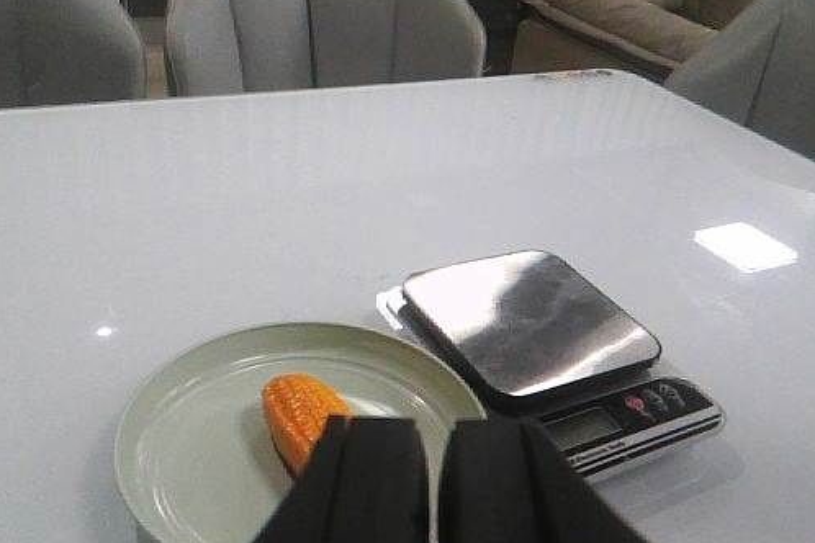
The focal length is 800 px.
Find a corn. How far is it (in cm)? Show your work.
Position in the image: (298, 401)
Edges: (273, 440), (322, 383)
Size in the image = √((322 - 273)² + (440 - 383)²) = 75 px
Physical size ≈ 4.0 cm
Distance from the camera = focal length · physical size / size in the image = 800 · 4.0 / 75 = 42.7 cm
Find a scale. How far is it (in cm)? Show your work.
Position in the image: (545, 349)
Edges: (447, 267), (666, 452)
Size in the image = √((666 - 447)² + (452 - 267)²) = 287 px
Physical size ≈ 19.6 cm
Distance from the camera = focal length · physical size / size in the image = 800 · 19.6 / 287 = 54.6 cm
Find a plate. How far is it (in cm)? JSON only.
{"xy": [203, 480], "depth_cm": 41.8}
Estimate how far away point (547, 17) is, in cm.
191.2
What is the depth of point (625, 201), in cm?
79.9
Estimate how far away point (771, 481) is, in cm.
48.7
